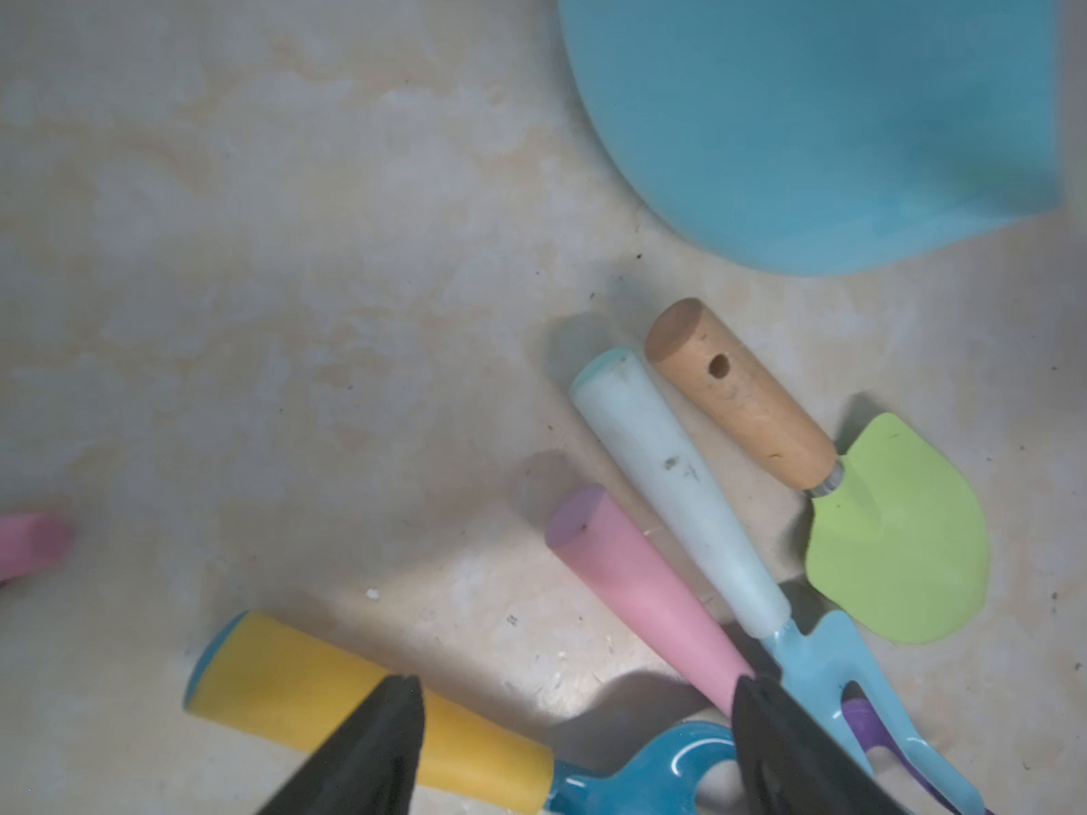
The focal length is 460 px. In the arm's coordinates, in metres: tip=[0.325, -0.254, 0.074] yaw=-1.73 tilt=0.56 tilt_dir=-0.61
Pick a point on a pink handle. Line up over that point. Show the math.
Pink handle: pixel (638, 590)
Where the gripper would land: (517, 597)
Gap right in the picture: about 0.034 m
Gap up in the picture: about 0.005 m
Picture right, in the arm's axes = (cos(yaw), sin(yaw)) = (cos(-1.73), sin(-1.73)) = (-0.159, -0.987)
Picture up, in the arm's axes = (-sin(yaw), cos(yaw)) = (0.987, -0.159)
Move = gap right * picture right + gap up * picture up = 0.034 * (-0.159, -0.987) + 0.005 * (0.987, -0.159) = (0.000, -0.034) m
New position = tip + move = (0.325, -0.254) + (0.000, -0.034) = (0.325, -0.288) m
Distance to move = sqrt(0.000^2 + (-0.034)^2) = 0.034 m
Lined up before the move (within 0.02 m)? 0.034 >= 0.02, so no
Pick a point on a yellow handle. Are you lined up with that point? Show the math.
Yellow handle: pixel (317, 697)
Where the gripper would land: (517, 597)
Gap right in the picture: about -0.055 m
Gap up in the picture: about -0.014 m
Picture right, in the arm's axes = (cos(yaw), sin(yaw)) = (cos(-1.73), sin(-1.73)) = (-0.159, -0.987)
Picture up, in the arm's axes = (-sin(yaw), cos(yaw)) = (0.987, -0.159)
Move = gap right * picture right + gap up * picture up = -0.055 * (-0.159, -0.987) + (-0.014) * (0.987, -0.159) = (-0.005, 0.057) m
New position = tip + move = (0.325, -0.254) + (-0.005, 0.057) = (0.320, -0.197) m
Distance to move = sqrt((-0.005)^2 + 0.057^2) = 0.057 m
Lined up (within 0.02 m)? 0.057 >= 0.02, so no
